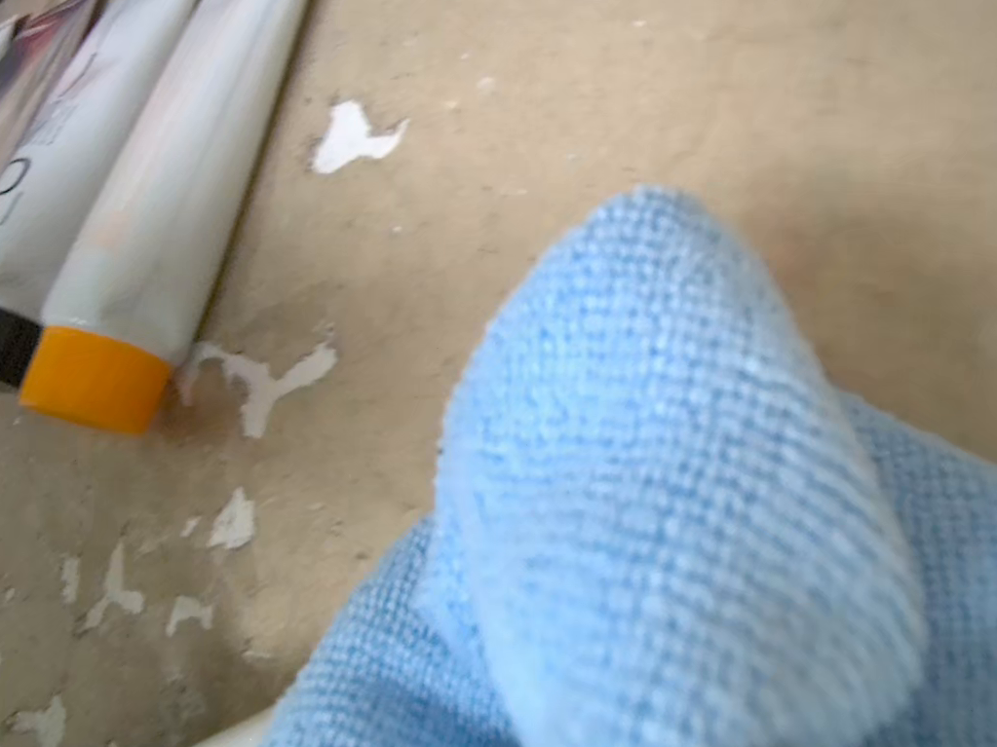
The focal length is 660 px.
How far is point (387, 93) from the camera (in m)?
0.18
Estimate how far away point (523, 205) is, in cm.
14.7
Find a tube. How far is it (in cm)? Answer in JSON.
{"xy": [133, 288], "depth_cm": 16.3}
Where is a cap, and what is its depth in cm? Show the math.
Pixel: (94, 378)
Opposite edges: (81, 423), (110, 337)
Apparent size = √((110 - 81)² + (423 - 337)²) = 91 px
Actual size ≈ 2.1 cm
Depth = focal length × actual size / apparent size = 660 × 2.1 / 91 = 15.2 cm
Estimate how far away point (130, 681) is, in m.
0.16
